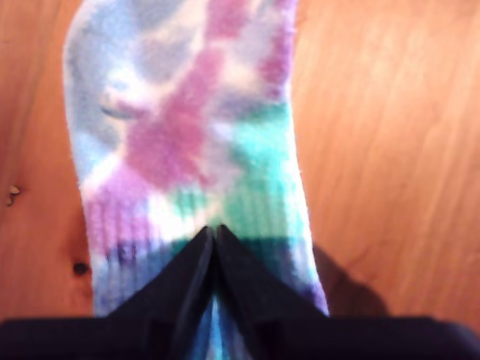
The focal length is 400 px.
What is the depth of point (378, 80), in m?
0.117
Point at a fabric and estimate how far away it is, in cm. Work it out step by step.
Position in the image: (177, 54)
Edge pixels: (71, 131), (291, 118)
Apparent size = sqrt((291 - 71)**2 + (131 - 118)**2) = 220 px
Physical size ~ 7.4 cm
Depth = focal length * physical size / apparent size = 400 * 7.4 / 220 = 13.5 cm
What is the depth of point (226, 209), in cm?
12.5
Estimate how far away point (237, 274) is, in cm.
9.7
